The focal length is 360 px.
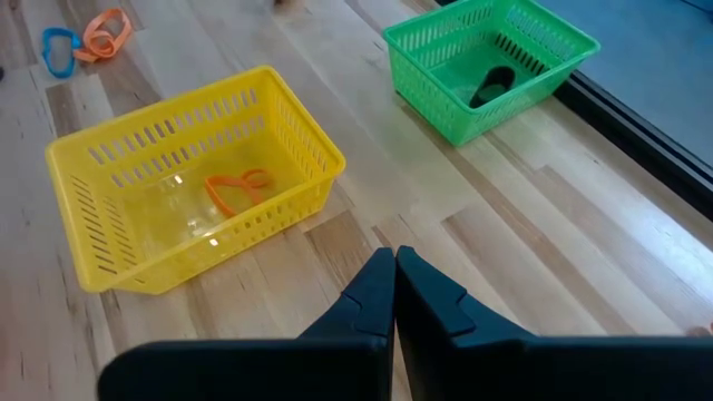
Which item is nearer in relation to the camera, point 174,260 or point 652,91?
point 174,260

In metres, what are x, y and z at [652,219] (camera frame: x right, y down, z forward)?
(0.224, 0.015, 0.279)

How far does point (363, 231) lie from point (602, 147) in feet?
0.74

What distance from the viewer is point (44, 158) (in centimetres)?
28.2

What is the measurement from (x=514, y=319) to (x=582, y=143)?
0.588 feet

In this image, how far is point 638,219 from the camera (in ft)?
0.91

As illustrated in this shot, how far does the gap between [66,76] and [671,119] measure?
206.6 centimetres

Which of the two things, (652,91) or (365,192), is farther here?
(652,91)

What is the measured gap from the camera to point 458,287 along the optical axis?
0.252ft

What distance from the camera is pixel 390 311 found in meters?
0.07

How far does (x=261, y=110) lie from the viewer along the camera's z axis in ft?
0.93

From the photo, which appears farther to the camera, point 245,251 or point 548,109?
point 548,109

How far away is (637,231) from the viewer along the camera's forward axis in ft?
0.90

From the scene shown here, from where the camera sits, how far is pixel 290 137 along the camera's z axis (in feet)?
0.90

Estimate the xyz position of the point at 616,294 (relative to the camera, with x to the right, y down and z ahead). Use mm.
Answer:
(174, 65, 246)

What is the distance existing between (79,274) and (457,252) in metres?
0.22

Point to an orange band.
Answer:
(236,189)

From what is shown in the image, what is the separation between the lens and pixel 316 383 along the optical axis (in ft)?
0.11

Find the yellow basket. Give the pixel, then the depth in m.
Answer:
[191,179], 0.275 m
